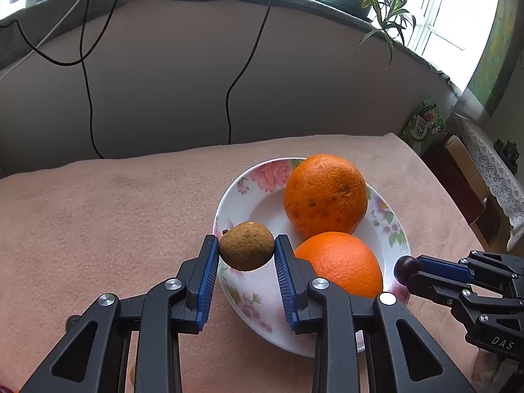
Tallying items from right to left across the image, does the small brown fruit @ column 246, row 250 get tallied before the dark purple fruit @ column 406, row 266?
no

If someone who confuses left with right were asked to point at the object on the left here, which would they point at, the dark purple fruit @ column 406, row 266 or the small brown fruit @ column 246, row 250?
the dark purple fruit

